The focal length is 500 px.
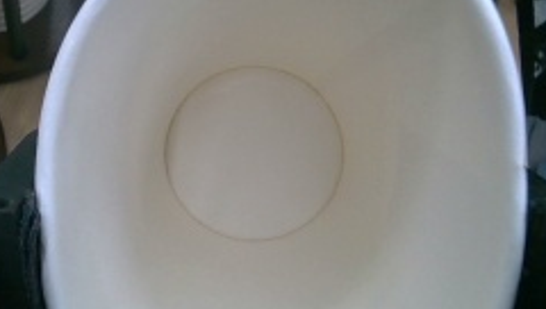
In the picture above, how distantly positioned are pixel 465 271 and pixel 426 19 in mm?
41

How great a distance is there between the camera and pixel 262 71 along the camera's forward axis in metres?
0.14

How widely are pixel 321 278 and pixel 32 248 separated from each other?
6.5cm

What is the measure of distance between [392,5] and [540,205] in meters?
0.04

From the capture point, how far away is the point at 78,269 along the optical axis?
0.250 feet

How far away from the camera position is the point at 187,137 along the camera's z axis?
0.475ft

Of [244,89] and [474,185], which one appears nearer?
[474,185]

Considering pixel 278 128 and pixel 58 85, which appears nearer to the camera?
pixel 58 85

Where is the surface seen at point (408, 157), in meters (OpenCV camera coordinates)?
(0.025, 0.001, 0.100)

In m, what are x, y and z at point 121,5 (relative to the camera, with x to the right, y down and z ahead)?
(-0.024, -0.023, 0.075)

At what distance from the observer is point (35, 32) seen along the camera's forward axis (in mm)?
216

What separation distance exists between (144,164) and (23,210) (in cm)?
5.6

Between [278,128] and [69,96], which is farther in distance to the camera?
[278,128]

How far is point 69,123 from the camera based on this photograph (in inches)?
2.86

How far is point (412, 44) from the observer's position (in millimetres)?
91

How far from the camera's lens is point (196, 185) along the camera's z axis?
148 millimetres

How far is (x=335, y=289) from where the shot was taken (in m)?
0.10

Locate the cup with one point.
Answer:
(283,155)
